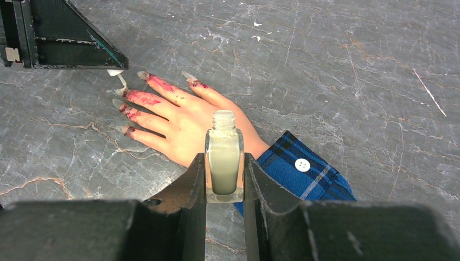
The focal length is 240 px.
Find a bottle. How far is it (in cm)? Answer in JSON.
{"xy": [224, 144], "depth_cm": 11.7}
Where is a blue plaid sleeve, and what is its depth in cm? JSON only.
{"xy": [320, 184], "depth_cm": 18.6}
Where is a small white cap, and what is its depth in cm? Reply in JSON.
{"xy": [114, 73], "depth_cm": 24.7}
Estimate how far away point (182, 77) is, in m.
0.288
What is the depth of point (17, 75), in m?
0.288
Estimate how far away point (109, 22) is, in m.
0.323
